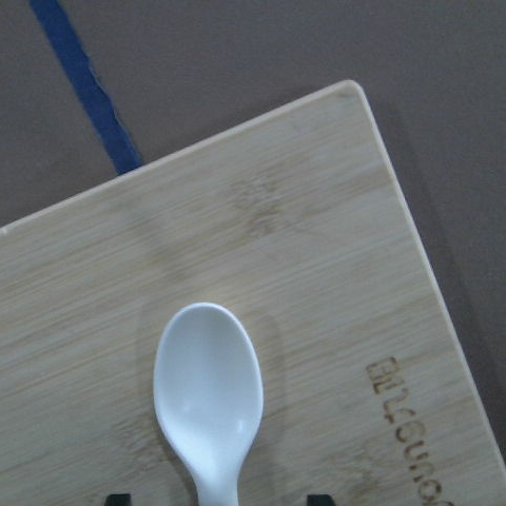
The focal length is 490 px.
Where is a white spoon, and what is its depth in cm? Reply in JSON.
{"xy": [209, 397], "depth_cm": 15.3}
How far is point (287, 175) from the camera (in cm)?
15.3
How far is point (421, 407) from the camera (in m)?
0.159
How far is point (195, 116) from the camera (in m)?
0.166
